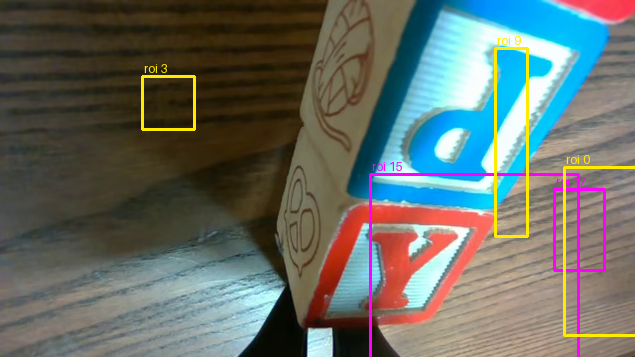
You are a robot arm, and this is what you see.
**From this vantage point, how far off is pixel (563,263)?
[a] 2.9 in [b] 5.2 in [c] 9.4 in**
[b] 5.2 in

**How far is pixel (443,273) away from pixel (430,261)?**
0.2 in

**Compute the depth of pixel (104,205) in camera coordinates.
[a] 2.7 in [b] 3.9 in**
[a] 2.7 in

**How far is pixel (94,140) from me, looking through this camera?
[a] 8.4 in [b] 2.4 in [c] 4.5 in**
[b] 2.4 in

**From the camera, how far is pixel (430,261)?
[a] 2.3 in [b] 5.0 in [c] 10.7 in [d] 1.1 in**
[a] 2.3 in

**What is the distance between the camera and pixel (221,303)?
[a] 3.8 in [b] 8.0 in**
[a] 3.8 in

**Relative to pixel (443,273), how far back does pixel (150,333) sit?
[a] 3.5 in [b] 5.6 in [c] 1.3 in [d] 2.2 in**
[c] 1.3 in

